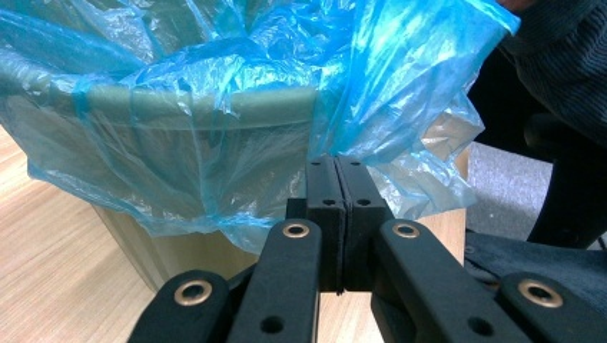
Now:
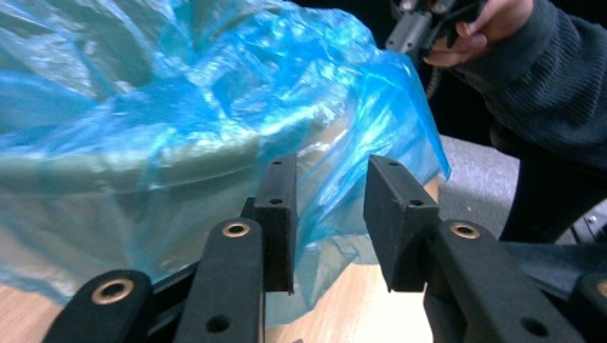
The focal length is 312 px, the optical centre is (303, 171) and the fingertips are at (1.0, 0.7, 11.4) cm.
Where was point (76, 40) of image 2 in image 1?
[143, 16]
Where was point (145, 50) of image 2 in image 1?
[202, 29]
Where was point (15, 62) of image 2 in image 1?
[92, 29]
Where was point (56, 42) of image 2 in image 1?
[128, 15]
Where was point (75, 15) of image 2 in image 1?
out of view
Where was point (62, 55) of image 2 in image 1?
[132, 27]
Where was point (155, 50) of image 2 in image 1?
[211, 30]
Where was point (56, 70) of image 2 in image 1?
[126, 40]
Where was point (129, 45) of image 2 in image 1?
[189, 23]
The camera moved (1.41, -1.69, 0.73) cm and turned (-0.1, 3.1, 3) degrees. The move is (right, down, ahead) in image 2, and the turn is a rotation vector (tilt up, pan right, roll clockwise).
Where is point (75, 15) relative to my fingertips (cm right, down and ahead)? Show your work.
Match in image 1: out of view, so can't triangulate
Estimated depth: about 19.7 cm
Right of the camera: about -14.6 cm
Down from the camera: about -10.0 cm
From the fingertips = (right, down, depth) - fingertips = (-14.6, -10.0, 19.7) - (1.0, 0.7, 11.4) = (-15.6, -10.7, 8.3) cm
Is that point where the fingertips would close? no
